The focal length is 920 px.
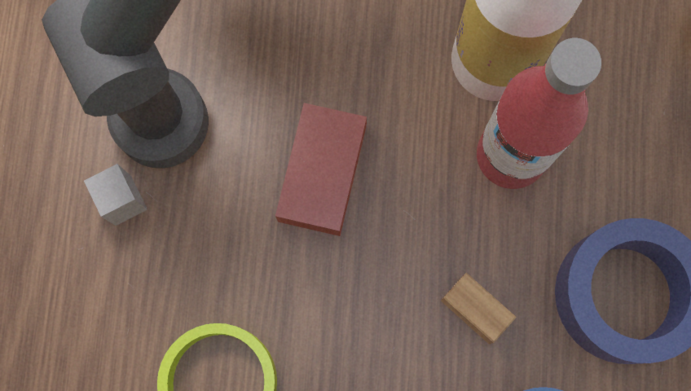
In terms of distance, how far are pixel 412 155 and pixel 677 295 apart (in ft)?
0.789

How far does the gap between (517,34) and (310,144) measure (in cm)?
19.9

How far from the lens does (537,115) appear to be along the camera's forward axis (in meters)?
0.606

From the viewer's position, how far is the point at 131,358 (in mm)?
745

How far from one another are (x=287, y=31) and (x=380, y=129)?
0.119m

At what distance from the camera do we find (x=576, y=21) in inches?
31.33

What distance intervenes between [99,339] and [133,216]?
10.4 centimetres

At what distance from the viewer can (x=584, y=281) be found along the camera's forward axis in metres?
0.704

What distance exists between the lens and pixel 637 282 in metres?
0.752

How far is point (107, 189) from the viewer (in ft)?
2.383

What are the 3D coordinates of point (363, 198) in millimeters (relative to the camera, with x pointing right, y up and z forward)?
(15, -2, 768)

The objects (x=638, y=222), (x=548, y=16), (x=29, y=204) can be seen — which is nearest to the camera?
(x=548, y=16)

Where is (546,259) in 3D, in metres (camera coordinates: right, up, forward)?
(0.165, -0.053, 0.756)

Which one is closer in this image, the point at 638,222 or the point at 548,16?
the point at 548,16

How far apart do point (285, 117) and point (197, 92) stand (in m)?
0.078

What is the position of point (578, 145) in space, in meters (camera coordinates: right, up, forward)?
(0.197, 0.042, 0.774)

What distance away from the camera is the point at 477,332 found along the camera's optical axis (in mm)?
740

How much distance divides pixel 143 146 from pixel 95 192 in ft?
0.176

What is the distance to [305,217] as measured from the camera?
0.736 m

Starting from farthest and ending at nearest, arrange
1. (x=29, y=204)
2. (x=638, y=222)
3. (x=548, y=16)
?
(x=29, y=204)
(x=638, y=222)
(x=548, y=16)

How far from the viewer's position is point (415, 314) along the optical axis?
0.749m

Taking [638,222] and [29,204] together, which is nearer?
[638,222]

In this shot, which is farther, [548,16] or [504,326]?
[504,326]
